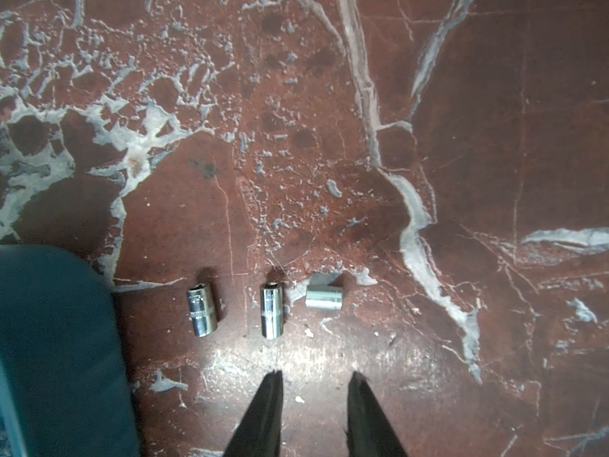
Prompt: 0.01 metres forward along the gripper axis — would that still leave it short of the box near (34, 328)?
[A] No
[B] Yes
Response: [B] Yes

